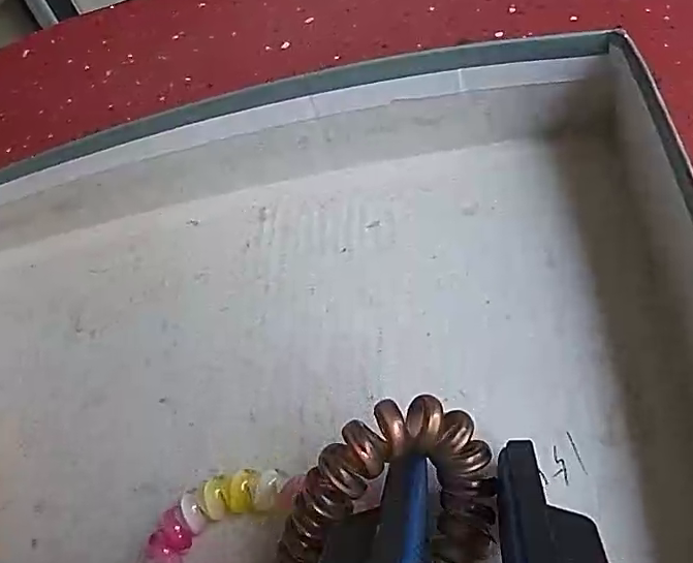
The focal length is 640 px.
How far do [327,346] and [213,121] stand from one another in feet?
0.24

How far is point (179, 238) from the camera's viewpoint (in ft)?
0.63

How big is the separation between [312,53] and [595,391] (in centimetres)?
16.5

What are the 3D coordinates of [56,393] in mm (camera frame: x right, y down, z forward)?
(-89, 32, 176)

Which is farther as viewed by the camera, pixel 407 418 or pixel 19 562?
pixel 19 562

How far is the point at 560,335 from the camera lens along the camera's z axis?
0.14 m

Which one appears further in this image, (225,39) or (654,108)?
(225,39)

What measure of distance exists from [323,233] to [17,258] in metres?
0.12

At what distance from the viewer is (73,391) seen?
0.17m

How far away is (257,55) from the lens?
0.792ft

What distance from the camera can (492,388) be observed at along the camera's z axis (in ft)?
0.45

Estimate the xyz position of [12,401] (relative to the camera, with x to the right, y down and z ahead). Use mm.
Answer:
(-107, 36, 180)

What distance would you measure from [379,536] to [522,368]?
6.7cm

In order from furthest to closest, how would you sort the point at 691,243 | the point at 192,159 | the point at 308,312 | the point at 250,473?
the point at 192,159 > the point at 308,312 > the point at 250,473 > the point at 691,243

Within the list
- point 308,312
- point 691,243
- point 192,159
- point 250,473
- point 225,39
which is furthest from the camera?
point 225,39

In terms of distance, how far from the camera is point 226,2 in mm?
277

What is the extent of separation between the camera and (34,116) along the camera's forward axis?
0.28m

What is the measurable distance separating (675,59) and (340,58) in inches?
4.68

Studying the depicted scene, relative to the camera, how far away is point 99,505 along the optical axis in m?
0.15

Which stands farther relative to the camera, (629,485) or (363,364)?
(363,364)

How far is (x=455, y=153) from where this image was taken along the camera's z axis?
0.18m

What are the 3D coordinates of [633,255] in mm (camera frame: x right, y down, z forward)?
(70, -7, 145)
